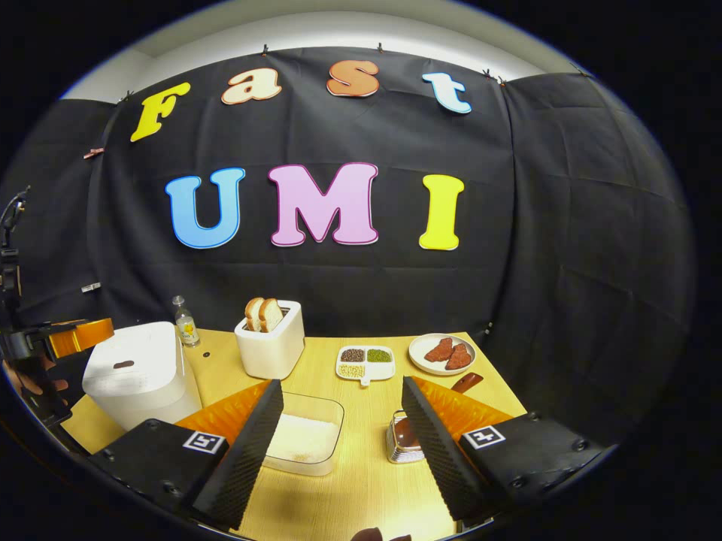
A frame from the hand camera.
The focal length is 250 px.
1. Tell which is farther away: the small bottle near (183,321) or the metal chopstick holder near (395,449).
small bottle
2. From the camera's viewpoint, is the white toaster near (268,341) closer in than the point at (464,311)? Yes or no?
Yes
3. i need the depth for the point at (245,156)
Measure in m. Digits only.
0.669
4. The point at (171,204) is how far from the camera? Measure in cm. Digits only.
64.2
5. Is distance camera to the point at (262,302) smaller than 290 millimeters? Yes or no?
No
